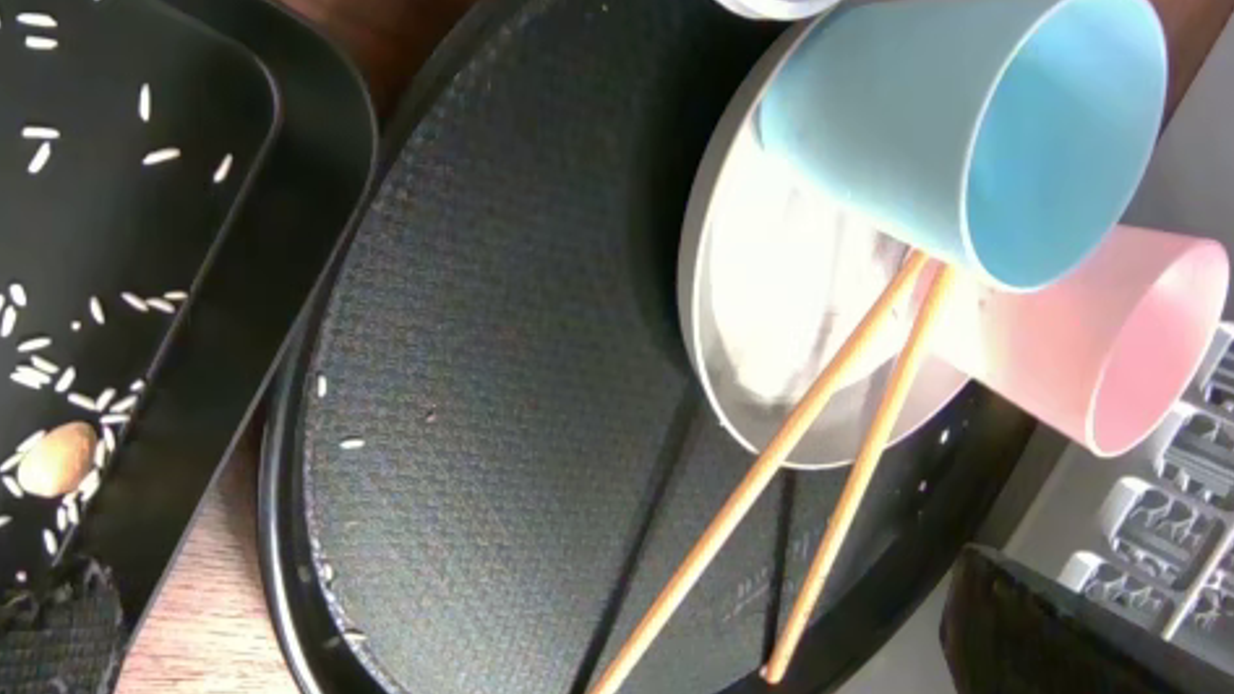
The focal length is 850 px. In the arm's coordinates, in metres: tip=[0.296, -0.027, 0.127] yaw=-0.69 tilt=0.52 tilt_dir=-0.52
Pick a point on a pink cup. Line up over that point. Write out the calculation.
Pink cup: pixel (1086, 348)
Going straight down, the gripper lands at: (300, 305)
Gap right in the image: about 0.226 m
Gap up in the image: about -0.042 m
Image right, in the arm's axes = (cos(yaw), sin(yaw)) = (cos(-0.69), sin(-0.69)) = (0.771, -0.637)
Image up, in the arm's axes = (-sin(yaw), cos(yaw)) = (0.637, 0.771)
Move = gap right * image right + gap up * image up = 0.226 * (0.771, -0.637) + (-0.042) * (0.637, 0.771) = (0.147, -0.176) m
Target = tip + move = (0.296, -0.027) + (0.147, -0.176) = (0.443, -0.203) m
Length of the move = sqrt(0.147^2 + (-0.176)^2) = 0.229 m
Lined up already (within 0.02 m)? 0.229 >= 0.02, so no
